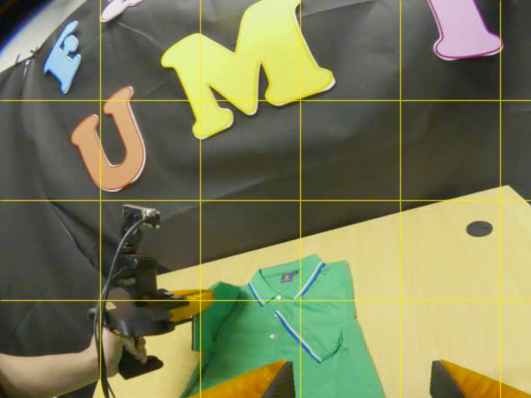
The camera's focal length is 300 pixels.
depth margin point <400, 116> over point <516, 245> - 168 millimetres.
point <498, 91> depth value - 416 millimetres.
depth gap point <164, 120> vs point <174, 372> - 212 millimetres.
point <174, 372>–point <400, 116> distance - 750 millimetres.
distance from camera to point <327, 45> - 504 millimetres.
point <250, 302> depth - 562 millimetres.
